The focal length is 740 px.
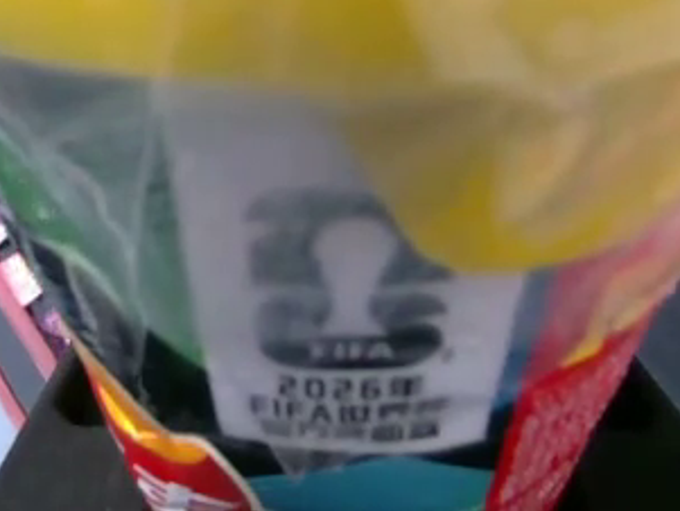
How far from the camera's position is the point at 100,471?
8.3cm

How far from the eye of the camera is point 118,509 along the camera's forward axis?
3.08 inches

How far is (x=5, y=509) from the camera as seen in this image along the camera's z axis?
78 mm

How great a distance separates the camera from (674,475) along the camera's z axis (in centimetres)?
8.5
